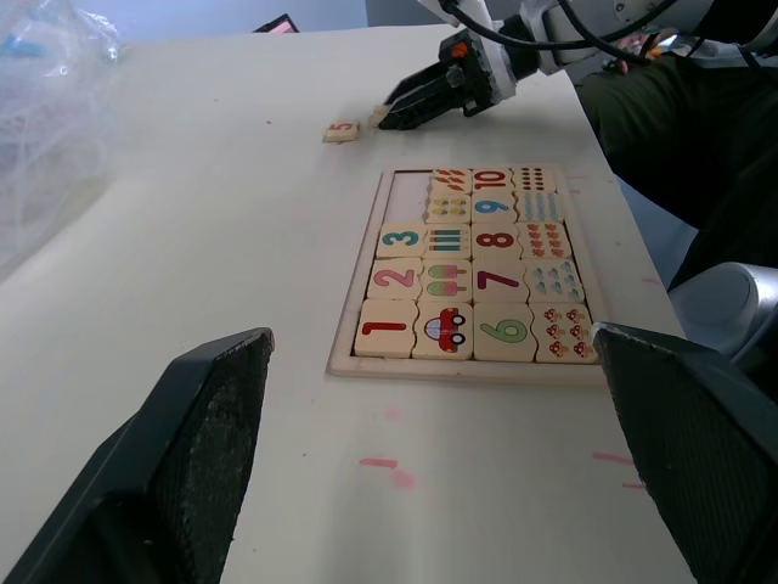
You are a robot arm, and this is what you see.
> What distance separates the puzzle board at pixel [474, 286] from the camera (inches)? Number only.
10.0
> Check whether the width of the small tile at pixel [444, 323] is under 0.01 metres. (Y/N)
N
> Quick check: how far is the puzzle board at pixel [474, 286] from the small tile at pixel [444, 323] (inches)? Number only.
1.2
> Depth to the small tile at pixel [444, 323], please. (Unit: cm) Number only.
23.7
